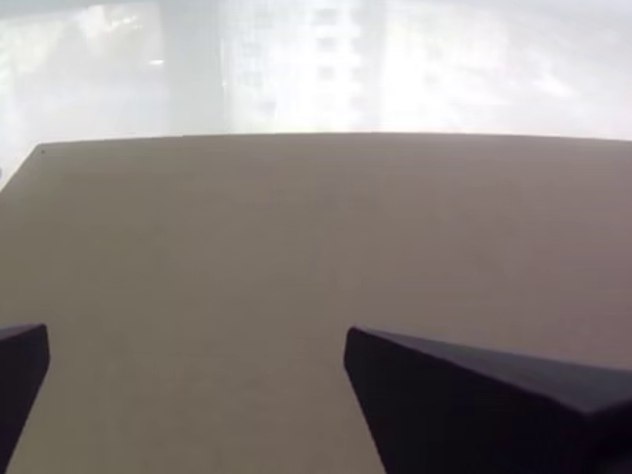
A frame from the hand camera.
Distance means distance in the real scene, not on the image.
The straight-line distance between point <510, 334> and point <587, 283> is 10.6 centimetres.
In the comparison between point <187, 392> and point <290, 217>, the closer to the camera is point <187, 392>.
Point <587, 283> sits 37.5 centimetres from the camera.
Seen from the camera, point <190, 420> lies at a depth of 25.7 centimetres.
